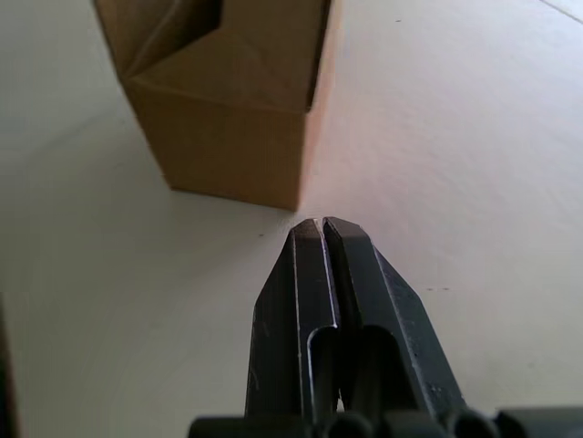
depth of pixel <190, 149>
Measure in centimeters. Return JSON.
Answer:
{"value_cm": 12.9}
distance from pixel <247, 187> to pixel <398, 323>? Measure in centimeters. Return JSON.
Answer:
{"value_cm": 9.8}
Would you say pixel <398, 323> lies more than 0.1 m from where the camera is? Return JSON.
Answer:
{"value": false}
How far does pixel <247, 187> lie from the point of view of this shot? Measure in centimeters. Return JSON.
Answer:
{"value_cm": 14.6}
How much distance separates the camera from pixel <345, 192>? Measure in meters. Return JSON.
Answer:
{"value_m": 0.161}
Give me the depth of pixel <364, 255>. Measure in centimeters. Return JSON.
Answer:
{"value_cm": 7.2}
